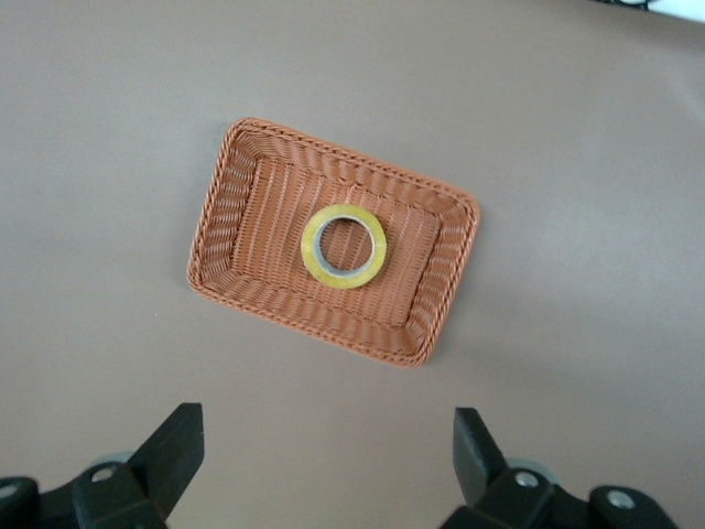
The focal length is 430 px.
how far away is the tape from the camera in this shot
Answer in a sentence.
That's 57.0 centimetres.
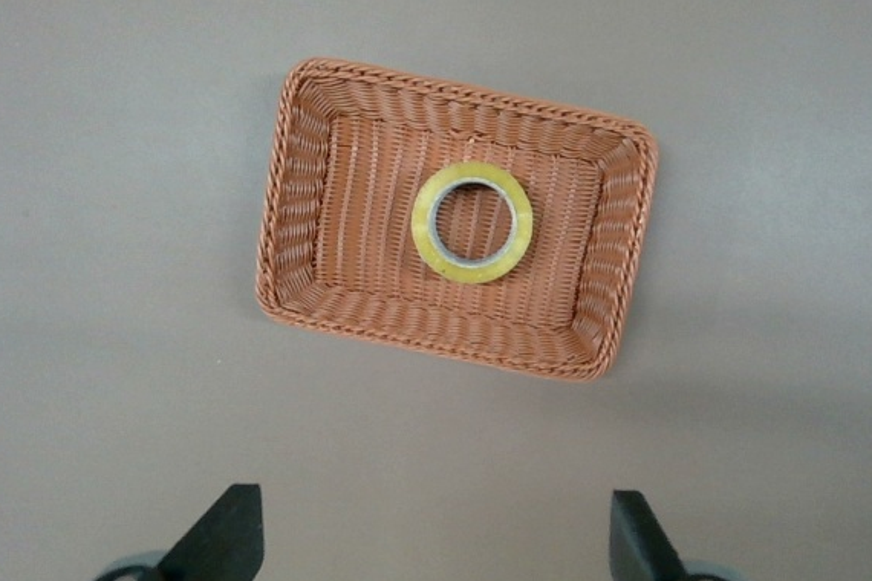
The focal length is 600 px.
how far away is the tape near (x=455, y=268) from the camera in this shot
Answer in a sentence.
That's 55.5 centimetres.
